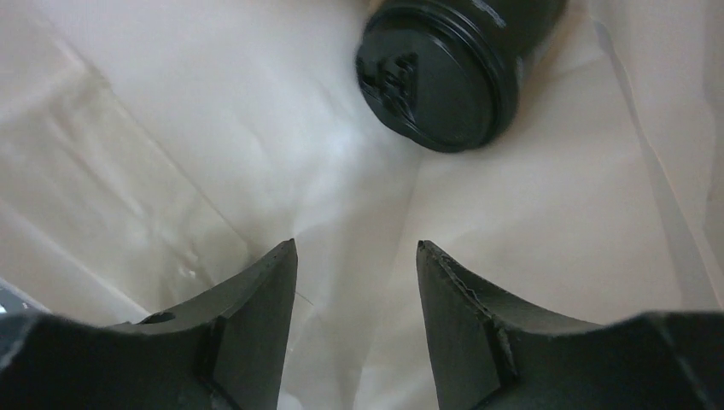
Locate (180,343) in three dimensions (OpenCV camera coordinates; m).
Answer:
(-0.027, 0.021, 0.055)

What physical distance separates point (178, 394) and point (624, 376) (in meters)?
0.06

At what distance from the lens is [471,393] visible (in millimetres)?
80

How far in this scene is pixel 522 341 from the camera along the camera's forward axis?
55mm

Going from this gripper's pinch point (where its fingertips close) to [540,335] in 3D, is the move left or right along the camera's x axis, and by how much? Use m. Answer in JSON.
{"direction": "right", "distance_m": 0.026}

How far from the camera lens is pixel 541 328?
6.3 cm

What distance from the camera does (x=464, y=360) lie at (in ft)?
0.28

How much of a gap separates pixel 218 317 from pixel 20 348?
0.04 m

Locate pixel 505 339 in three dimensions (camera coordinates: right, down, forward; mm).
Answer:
(24, 22, 62)

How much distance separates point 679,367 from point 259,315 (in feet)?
0.28

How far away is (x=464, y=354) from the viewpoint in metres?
0.09

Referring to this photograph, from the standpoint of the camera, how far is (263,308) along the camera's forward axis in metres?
0.10

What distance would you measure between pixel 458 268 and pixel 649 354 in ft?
0.24

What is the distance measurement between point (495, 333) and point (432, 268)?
5.3 centimetres

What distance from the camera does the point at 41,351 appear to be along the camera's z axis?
0.115 feet

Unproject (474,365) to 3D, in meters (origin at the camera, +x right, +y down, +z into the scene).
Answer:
(0.024, 0.033, 0.077)

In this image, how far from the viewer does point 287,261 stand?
0.13 metres

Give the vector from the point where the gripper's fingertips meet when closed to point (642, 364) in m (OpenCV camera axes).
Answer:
(0.029, -0.001, -0.113)

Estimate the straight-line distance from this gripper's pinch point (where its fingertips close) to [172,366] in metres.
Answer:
0.10

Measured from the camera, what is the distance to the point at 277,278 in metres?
0.12
